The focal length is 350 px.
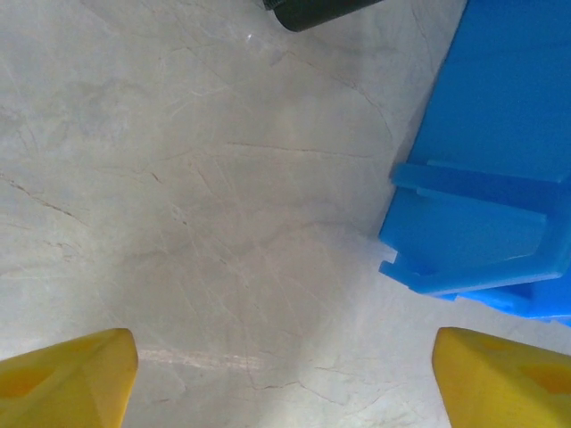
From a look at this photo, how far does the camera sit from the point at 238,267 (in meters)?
0.20

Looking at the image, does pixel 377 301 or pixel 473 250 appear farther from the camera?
pixel 377 301

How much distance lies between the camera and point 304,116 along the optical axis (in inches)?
7.90

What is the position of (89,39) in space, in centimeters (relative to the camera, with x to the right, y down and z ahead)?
(-7.9, -7.3, 14.4)

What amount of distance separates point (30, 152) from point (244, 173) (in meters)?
0.10

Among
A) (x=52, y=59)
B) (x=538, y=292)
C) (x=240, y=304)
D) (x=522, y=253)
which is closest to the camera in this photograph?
(x=52, y=59)

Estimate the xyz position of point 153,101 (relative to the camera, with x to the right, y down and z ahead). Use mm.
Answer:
(-58, -53, 161)

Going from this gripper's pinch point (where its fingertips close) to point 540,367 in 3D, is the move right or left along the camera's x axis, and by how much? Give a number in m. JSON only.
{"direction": "right", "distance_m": 0.051}

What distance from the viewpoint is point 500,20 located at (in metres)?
0.21

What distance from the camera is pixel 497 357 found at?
0.234 ft

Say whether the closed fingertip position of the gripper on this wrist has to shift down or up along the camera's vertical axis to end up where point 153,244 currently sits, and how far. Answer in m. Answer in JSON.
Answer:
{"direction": "up", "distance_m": 0.020}

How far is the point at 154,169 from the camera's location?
16.8 cm

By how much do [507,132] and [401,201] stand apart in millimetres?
75

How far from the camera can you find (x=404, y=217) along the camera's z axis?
0.769ft

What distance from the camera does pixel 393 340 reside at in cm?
29.1

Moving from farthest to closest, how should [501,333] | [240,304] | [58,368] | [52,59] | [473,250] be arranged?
[501,333]
[240,304]
[473,250]
[52,59]
[58,368]

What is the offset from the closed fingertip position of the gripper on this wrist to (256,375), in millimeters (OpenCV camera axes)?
(-16, 71, 137)

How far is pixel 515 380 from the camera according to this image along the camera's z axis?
0.207ft

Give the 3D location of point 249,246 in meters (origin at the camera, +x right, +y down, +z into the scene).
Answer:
(-0.018, 0.018, 0.203)

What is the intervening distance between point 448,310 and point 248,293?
20.9cm

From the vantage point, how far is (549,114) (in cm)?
16.8

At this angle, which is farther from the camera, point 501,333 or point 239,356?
point 501,333

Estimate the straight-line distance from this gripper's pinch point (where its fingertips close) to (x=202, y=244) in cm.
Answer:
10.8

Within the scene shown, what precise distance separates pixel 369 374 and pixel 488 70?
0.779 feet

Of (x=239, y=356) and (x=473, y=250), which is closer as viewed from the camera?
(x=473, y=250)

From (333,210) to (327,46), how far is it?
0.10m

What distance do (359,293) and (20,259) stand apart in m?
0.20
